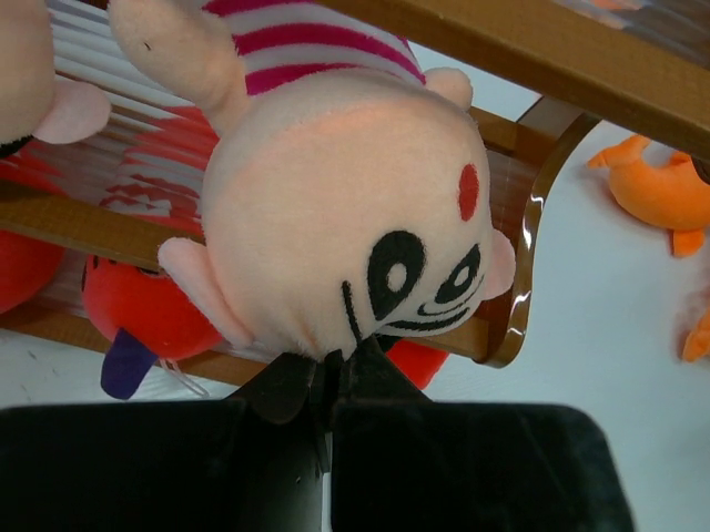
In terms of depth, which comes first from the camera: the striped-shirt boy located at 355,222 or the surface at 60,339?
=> The striped-shirt boy located at 355,222.
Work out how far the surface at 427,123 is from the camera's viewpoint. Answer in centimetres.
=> 10.4cm.
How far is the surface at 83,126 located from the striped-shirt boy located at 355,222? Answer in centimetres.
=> 12.8cm.
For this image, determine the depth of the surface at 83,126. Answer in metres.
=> 0.162m.
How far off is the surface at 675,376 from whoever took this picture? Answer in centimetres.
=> 43.5cm.
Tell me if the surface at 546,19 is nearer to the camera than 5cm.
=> No.
